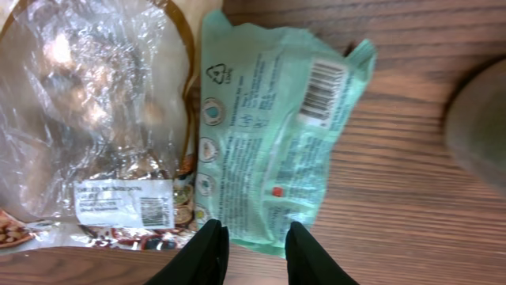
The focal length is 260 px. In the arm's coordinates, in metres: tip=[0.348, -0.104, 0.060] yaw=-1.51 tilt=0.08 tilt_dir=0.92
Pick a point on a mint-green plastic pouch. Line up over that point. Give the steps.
Mint-green plastic pouch: pixel (269, 134)
Where the gripper would land: (256, 185)
Offset right in the picture ≈ 0.006 m
Offset up in the picture ≈ 0.027 m
Picture right, in the arm's axes = (cos(yaw), sin(yaw)) = (cos(-1.51), sin(-1.51)) = (0.061, -0.998)
Picture up, in the arm's axes = (-sin(yaw), cos(yaw)) = (0.998, 0.061)
Move = offset right × picture right + offset up × picture up = 0.006 × (0.061, -0.998) + 0.027 × (0.998, 0.061) = (0.027, -0.004) m
New position = tip + move = (0.348, -0.104) + (0.027, -0.004) = (0.375, -0.108) m
Distance to move = √(0.027² + (-0.004)²) = 0.027 m
Lined up before moving (within 0.02 m)? 0.027 ≥ 0.02, so no
